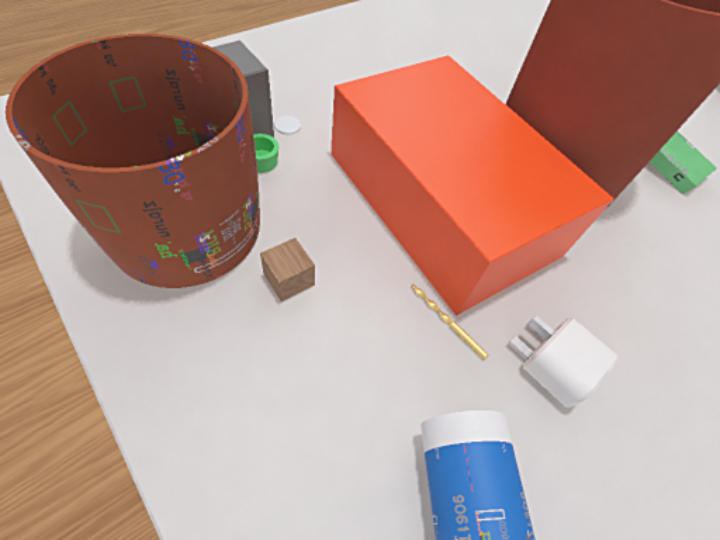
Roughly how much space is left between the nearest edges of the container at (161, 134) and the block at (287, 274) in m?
0.017

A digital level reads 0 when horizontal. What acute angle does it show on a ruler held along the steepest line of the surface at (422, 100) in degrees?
0

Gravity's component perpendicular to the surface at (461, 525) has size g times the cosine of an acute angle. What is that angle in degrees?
42

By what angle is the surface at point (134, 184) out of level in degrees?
90

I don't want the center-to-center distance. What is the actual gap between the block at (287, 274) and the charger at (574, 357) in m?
0.141

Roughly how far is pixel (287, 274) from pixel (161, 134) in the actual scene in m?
0.150

